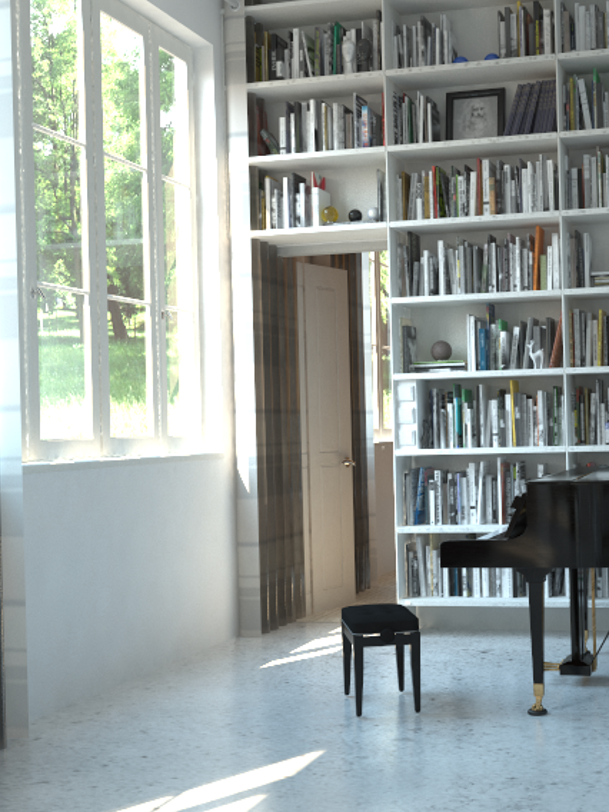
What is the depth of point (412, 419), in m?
6.213
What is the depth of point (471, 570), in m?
6.223
